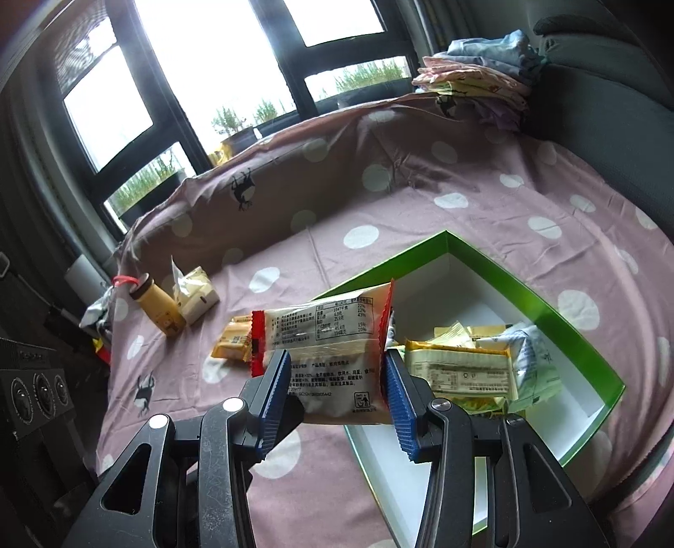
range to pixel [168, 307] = 456 mm.
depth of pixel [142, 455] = 50 mm.
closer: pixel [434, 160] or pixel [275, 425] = Pixel [275, 425].
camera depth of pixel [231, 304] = 466 mm.
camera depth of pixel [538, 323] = 190 mm.
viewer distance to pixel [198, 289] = 467 mm.
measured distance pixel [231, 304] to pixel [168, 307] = 146 mm.
